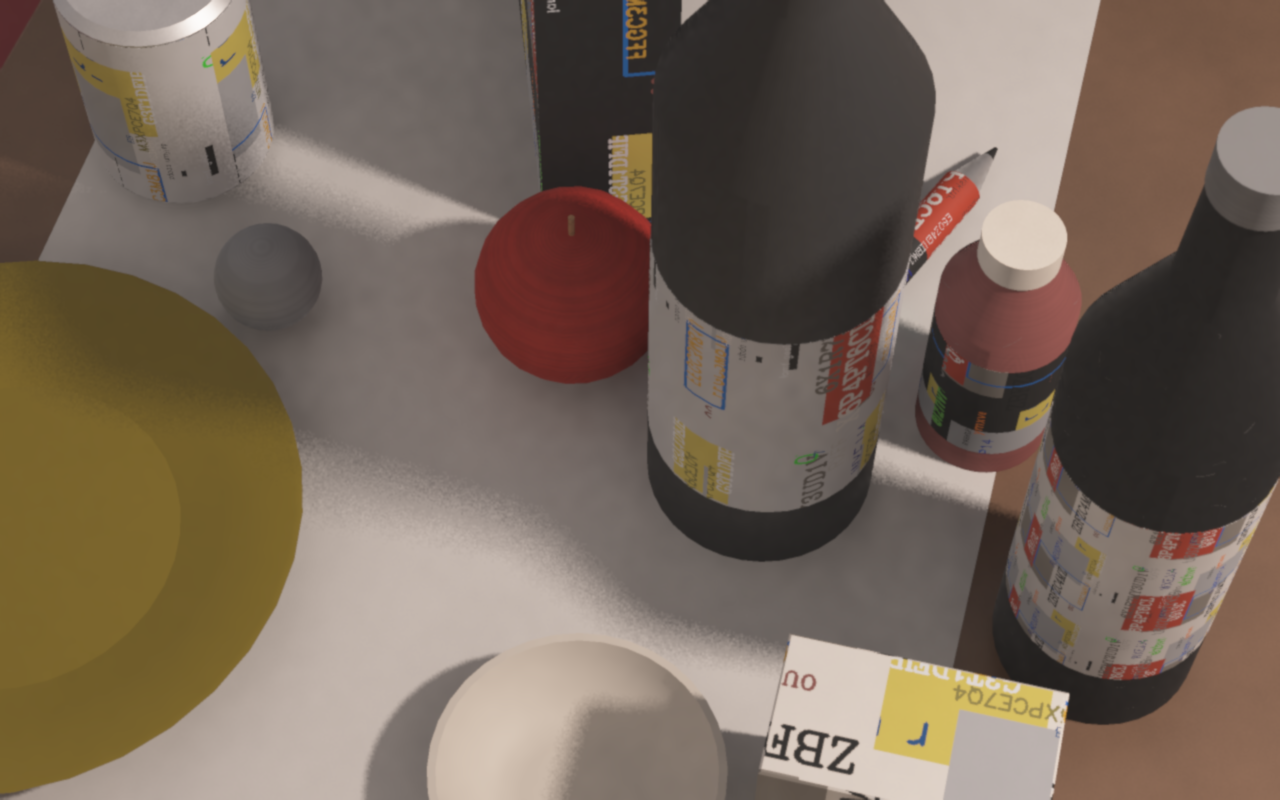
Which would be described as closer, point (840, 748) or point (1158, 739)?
point (840, 748)

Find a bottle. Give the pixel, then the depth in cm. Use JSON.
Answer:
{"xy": [998, 341], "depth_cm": 89.3}

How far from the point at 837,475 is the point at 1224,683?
0.166 metres

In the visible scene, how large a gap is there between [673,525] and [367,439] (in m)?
0.126

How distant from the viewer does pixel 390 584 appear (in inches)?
37.09

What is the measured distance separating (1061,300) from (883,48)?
0.611 ft

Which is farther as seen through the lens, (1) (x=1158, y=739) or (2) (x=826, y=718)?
(1) (x=1158, y=739)

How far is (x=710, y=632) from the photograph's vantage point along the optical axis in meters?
0.933

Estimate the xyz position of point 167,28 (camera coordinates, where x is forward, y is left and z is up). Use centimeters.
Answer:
(94.0, 17.9, 14.1)

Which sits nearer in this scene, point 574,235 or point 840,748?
point 840,748

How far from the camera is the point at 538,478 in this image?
96.6cm

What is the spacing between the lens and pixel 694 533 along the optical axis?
94.7 centimetres

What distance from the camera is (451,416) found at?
3.217ft

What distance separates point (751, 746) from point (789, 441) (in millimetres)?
119

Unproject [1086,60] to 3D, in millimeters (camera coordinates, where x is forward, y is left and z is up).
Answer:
(1075, -193, 147)

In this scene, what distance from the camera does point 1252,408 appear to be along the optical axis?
29.25 inches

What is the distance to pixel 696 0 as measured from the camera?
3.578 feet

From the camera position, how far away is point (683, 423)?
88.5 cm
